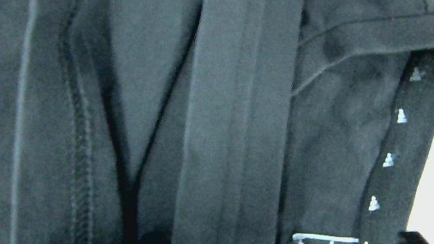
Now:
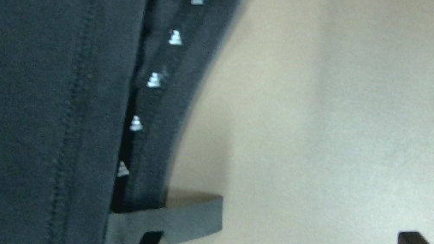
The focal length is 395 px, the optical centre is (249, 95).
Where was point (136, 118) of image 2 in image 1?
[374, 198]
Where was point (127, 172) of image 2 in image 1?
out of view
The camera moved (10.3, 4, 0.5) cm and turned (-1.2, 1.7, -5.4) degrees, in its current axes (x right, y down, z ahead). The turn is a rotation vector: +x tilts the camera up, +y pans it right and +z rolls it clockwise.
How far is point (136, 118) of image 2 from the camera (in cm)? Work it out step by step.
Same point in image 1: (374, 198)
Lens distortion: small
Corrected for the turn = (374, 198) rotated by (1.2, -1.7, 5.4) degrees = (351, 199)
Disparity in x = 351 - 136 = 215 px
Pixels from centre = 351 - 249 = 102 px
Depth = (focal length × move right - pixels from centre × move ahead) / disparity = (395 × 10.3 - 102 × 0.5) / 215 = (4068.5 - 51) / 215 = 4017.5 / 215 = 18.7 cm
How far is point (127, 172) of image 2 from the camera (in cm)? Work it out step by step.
Same point in image 1: out of view, so can't triangulate
Depth by eye ≈ 18.6 cm
